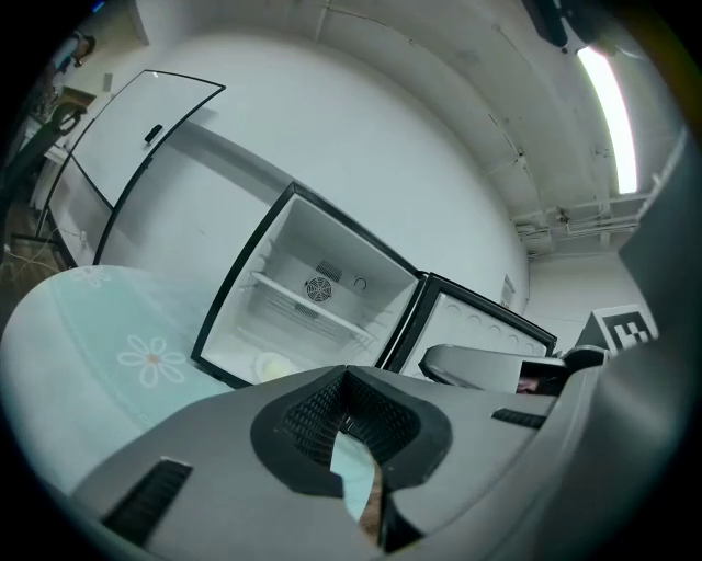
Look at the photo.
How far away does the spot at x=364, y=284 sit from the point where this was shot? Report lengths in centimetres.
56.4 centimetres.
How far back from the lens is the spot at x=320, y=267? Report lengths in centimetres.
51.6 centimetres.
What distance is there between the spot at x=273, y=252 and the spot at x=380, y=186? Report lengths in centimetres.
80.6 centimetres.
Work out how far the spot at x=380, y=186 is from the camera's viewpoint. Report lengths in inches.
36.6 inches.
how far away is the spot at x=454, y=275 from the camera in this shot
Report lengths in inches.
46.3 inches.
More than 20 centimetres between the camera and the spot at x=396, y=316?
Yes.
